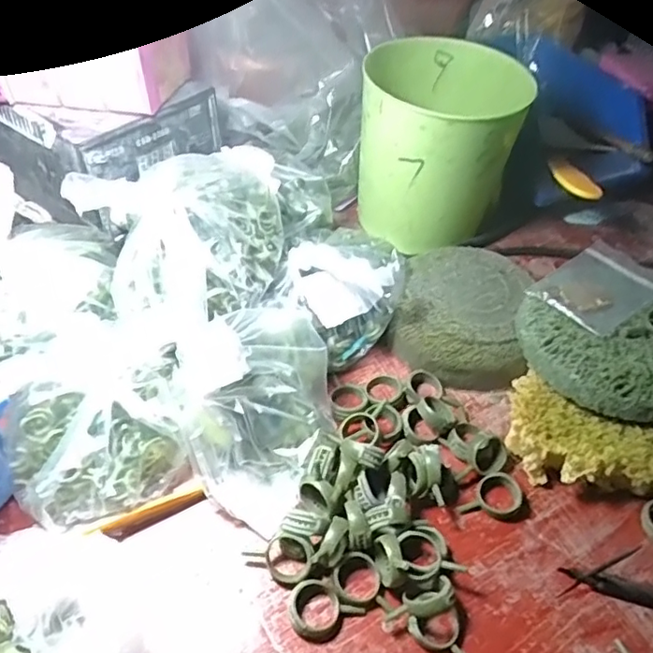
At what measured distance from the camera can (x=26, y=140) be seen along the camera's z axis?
0.409m

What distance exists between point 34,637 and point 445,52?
436 mm

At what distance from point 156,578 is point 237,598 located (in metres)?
0.041

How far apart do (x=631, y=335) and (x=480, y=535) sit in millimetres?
135

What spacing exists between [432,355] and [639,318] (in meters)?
0.116

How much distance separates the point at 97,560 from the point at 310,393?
139 millimetres

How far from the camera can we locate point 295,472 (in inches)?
12.38

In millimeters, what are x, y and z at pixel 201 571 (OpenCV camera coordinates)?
(-61, 120, 296)

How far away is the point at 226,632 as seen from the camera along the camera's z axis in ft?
0.899

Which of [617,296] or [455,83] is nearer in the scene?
[617,296]

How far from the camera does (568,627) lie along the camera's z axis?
285 mm

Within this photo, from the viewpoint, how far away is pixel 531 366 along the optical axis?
339 mm

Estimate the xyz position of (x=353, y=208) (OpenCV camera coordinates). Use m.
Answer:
(0.021, -0.094, 0.481)

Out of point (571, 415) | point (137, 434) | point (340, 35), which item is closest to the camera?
point (137, 434)

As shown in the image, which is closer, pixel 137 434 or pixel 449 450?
pixel 137 434

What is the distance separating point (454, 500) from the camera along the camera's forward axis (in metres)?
0.321

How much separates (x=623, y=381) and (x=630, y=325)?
39mm

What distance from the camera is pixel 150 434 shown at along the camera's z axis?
301mm

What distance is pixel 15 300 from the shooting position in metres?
0.334

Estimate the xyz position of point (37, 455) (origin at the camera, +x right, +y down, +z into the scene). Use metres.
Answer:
(-0.142, 0.063, 0.298)

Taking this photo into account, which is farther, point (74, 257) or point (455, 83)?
point (455, 83)

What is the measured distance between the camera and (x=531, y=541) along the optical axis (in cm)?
31.3

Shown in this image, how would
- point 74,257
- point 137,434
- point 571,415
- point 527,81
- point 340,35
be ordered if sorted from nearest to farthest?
1. point 137,434
2. point 571,415
3. point 74,257
4. point 527,81
5. point 340,35
